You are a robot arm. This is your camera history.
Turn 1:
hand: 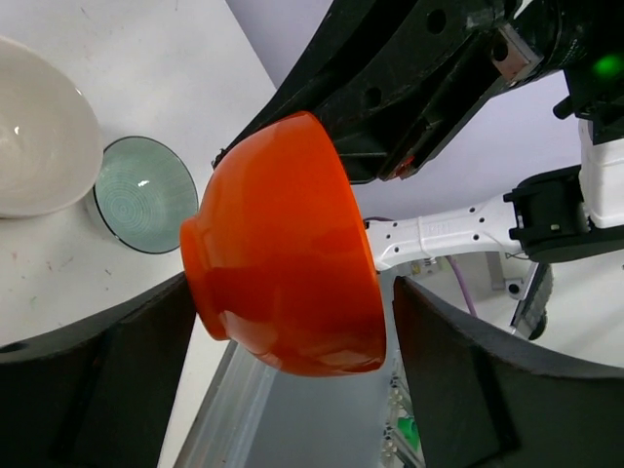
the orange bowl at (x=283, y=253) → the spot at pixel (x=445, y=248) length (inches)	16.1
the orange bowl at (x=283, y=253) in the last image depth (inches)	4.5
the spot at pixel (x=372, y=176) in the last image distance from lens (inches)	7.9
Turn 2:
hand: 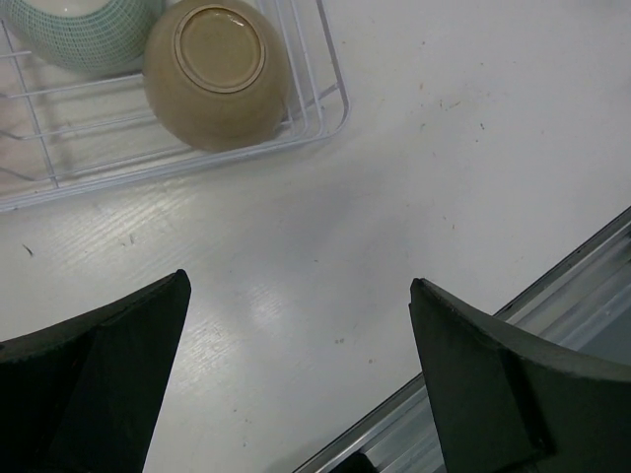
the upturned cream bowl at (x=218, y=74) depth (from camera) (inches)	9.9
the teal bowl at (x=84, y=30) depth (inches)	10.0
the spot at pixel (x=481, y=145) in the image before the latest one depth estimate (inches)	28.0
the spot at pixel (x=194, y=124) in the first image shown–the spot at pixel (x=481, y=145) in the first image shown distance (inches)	20.3
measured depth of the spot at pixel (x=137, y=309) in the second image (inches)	4.2
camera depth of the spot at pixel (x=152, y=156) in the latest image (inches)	12.9
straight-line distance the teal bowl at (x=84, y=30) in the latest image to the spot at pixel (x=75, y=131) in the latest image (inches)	3.5
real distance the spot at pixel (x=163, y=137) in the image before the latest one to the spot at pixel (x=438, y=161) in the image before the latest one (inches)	20.8
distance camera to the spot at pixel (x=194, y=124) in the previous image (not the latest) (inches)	19.8
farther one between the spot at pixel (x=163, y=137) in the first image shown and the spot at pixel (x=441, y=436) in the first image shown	spot at pixel (x=163, y=137) in the first image shown
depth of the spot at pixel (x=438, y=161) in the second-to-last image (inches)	29.9
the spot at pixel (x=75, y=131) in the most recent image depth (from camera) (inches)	12.3
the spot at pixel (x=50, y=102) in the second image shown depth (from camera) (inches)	12.1
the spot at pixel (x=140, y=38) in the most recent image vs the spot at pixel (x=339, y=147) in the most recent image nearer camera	spot at pixel (x=140, y=38) in the most recent image
